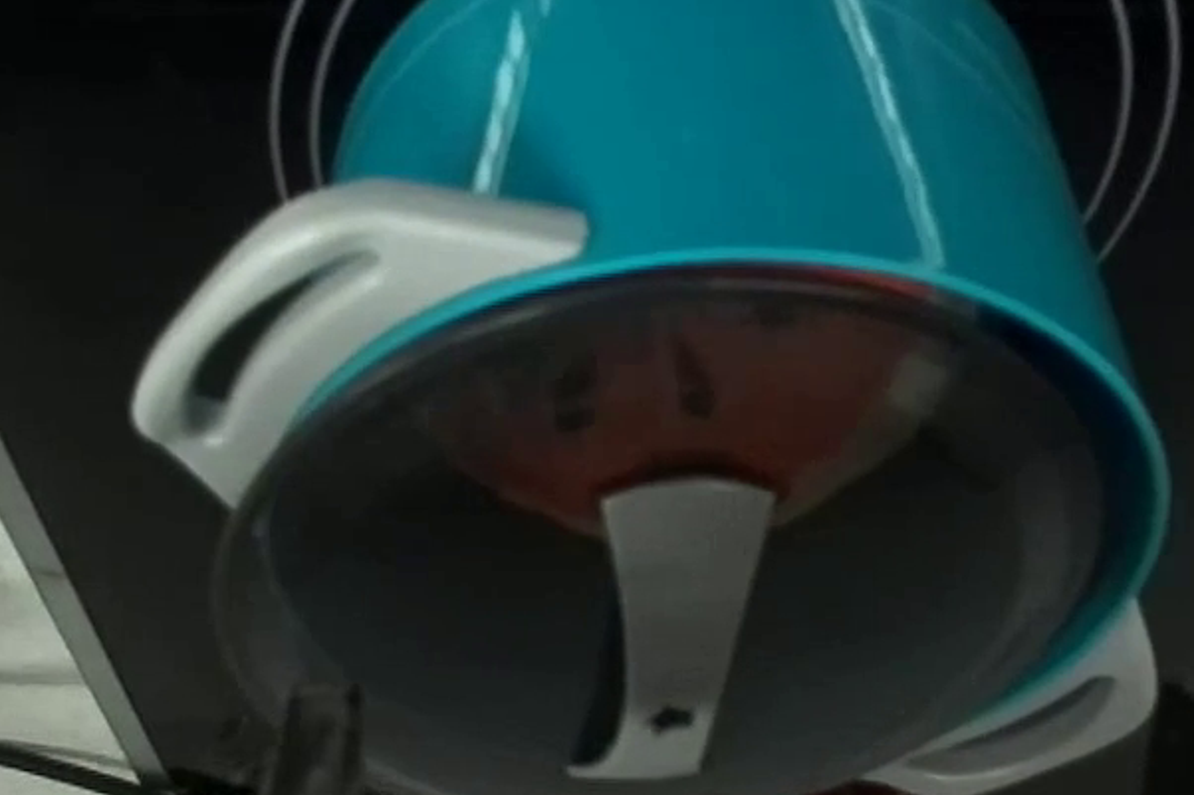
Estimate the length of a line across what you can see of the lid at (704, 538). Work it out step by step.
Actual size ≈ 11.0 cm
Endpoints: (216, 620), (1099, 473)
Size in the image = √((1099 - 216)² + (620 - 473)²) = 895 px
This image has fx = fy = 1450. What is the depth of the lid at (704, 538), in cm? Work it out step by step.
Distance from the camera = focal length × actual size / size in the image = 1450 × 11.0 / 895 = 17.8 cm
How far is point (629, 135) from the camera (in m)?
0.160
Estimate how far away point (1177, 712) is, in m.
0.152
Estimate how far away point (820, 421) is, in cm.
16.3
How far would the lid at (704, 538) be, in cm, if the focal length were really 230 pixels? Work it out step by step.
Distance from the camera = focal length × actual size / size in the image = 230 × 11.0 / 895 = 2.8 cm
